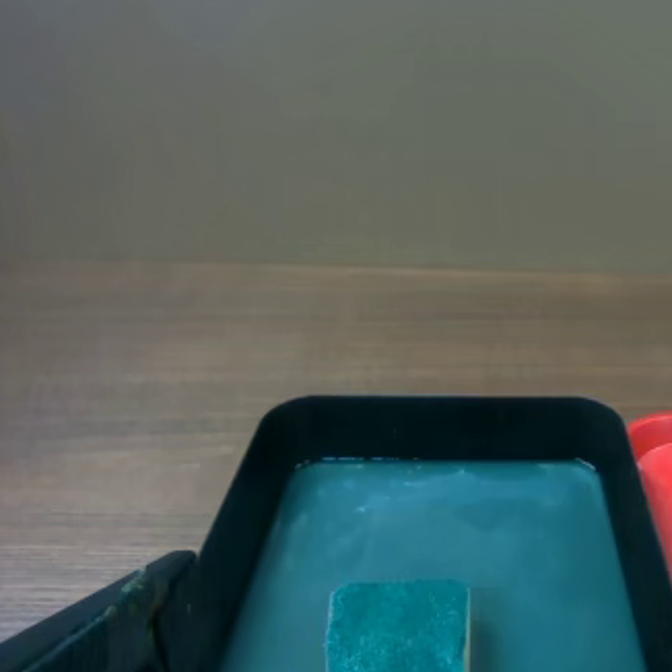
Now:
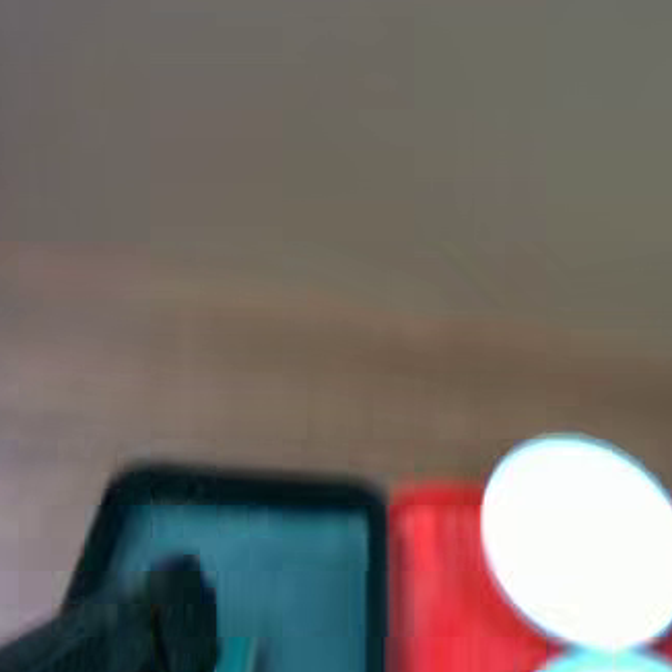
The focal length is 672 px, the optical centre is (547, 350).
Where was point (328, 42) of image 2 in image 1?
out of view
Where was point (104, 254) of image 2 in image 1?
[258, 235]
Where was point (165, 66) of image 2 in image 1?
out of view
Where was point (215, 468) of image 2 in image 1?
[395, 425]
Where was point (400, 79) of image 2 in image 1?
out of view
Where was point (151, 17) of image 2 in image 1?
out of view
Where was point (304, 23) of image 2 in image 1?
out of view
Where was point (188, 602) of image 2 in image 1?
on the gripper
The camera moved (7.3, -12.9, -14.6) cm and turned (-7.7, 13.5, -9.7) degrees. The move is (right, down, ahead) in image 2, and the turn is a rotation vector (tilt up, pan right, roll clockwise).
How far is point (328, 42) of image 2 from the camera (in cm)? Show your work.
Same point in image 1: out of view, so can't triangulate
Estimated depth ≈ 54.6 cm
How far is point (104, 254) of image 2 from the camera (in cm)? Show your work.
Same point in image 1: (258, 235)
Lens distortion: small
Corrected for the turn = (258, 235) rotated by (7.7, -13.5, 9.7) degrees = (66, 43)
Shift in y = 43 − 254 = -211 px
Pixels from centre = 43 − 350 = -307 px
Depth = (focal length × move down − pixels from centre × move ahead) / shift = (672 × (-12.9) − (-307) × (-14.6)) / (-211) = (-8668.8 − 4482.2) / (-211) = -13151 / (-211) = 62.3 cm
